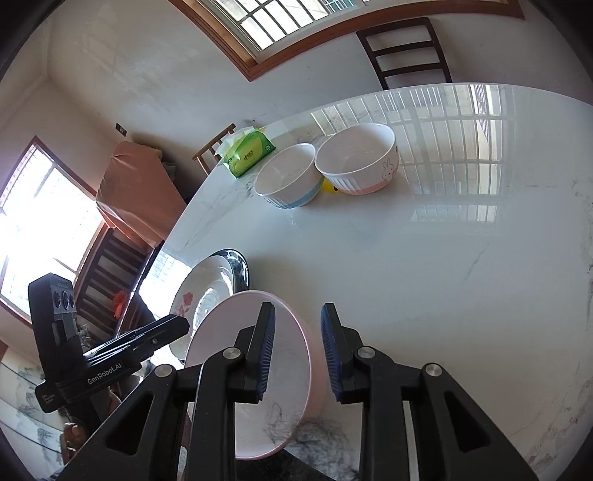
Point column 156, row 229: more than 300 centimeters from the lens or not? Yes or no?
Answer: no
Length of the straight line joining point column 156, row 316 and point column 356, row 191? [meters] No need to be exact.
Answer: approx. 0.51 meters
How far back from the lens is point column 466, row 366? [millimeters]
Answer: approx. 129 millimeters
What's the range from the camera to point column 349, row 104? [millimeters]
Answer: approx. 479 millimeters
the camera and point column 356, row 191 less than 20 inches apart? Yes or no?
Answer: yes
